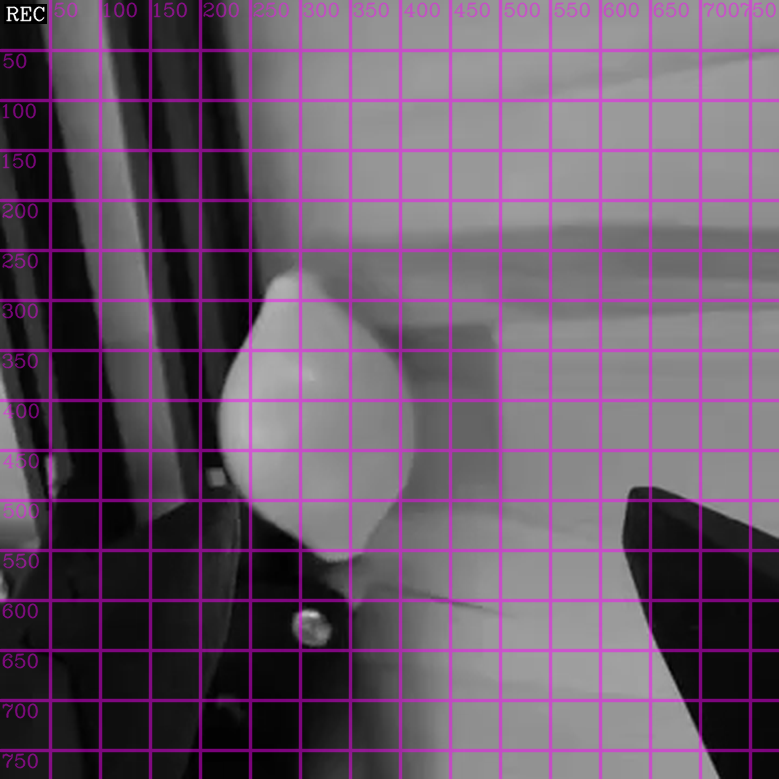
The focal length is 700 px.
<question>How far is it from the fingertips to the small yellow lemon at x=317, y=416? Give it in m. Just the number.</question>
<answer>0.050</answer>
